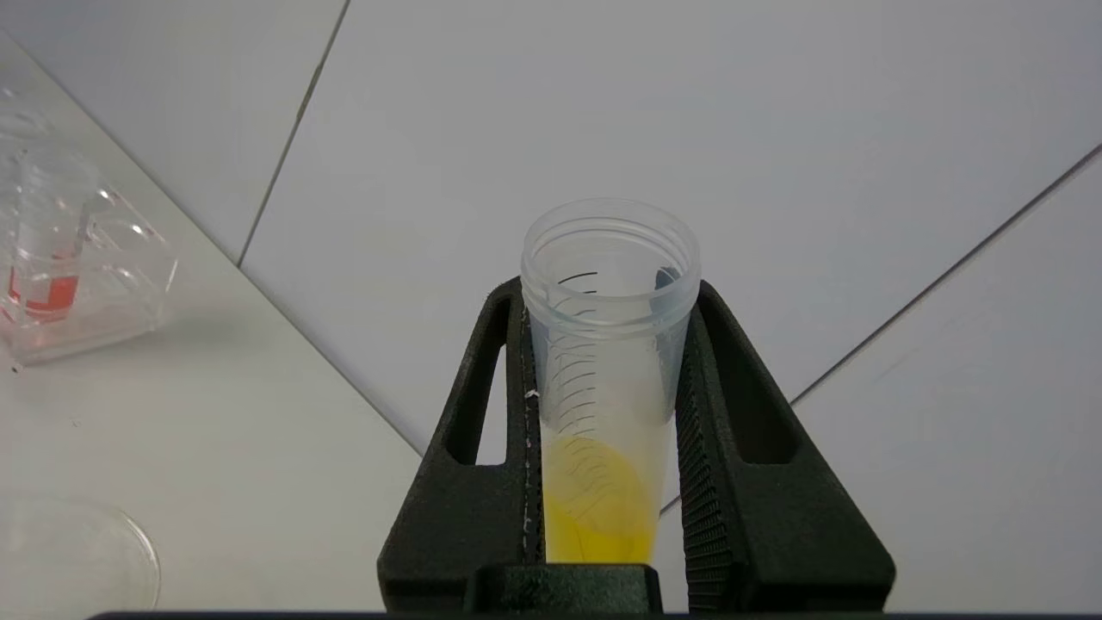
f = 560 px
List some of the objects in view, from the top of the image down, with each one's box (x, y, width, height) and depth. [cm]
1. clear plastic container: [0, 140, 176, 224]; 32.9 cm
2. clear plastic container: [0, 489, 159, 131]; 27.7 cm

